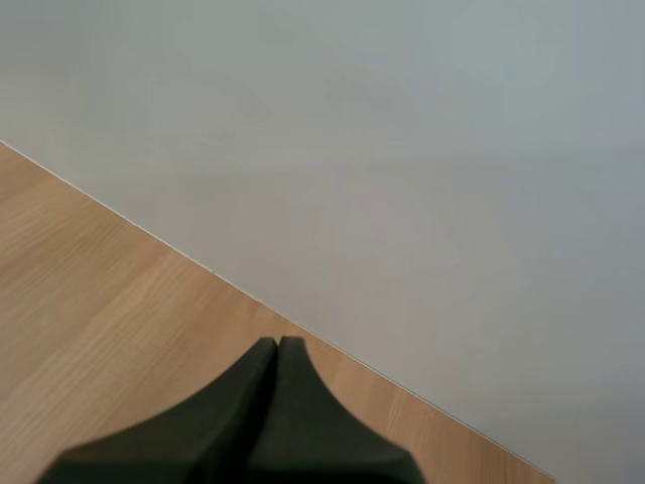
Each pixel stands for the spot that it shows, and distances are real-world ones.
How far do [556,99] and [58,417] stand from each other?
0.49 m

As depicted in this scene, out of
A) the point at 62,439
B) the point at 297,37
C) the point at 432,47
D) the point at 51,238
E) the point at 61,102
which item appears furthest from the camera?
the point at 51,238

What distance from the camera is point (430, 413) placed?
504 mm

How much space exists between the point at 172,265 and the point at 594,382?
49.7 centimetres

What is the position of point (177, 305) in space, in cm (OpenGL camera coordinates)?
(-18.0, -7.2, -47.6)

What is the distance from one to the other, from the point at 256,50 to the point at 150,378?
33.9 centimetres

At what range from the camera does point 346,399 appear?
0.47 meters

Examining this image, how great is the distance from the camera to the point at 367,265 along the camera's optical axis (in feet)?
1.34

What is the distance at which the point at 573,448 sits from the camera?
0.46 metres

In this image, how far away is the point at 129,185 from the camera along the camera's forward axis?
48.1 centimetres

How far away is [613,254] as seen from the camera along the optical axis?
302mm

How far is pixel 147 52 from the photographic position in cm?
35.1

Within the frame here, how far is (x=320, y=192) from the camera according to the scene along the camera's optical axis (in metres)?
0.37

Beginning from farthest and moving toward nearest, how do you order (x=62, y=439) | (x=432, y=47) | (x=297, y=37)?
1. (x=62, y=439)
2. (x=297, y=37)
3. (x=432, y=47)

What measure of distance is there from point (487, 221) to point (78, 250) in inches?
18.23

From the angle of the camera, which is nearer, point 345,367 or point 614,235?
point 614,235

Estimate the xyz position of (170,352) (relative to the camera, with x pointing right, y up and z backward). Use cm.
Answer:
(-17.3, -11.9, -43.6)

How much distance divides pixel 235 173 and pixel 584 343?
0.38 metres

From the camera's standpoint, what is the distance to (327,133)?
331 millimetres

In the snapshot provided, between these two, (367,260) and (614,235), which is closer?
(614,235)

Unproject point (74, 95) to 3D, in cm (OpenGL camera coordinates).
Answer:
(-27.4, 16.5, -42.2)

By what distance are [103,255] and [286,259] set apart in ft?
0.77

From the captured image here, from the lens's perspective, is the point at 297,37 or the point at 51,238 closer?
the point at 297,37
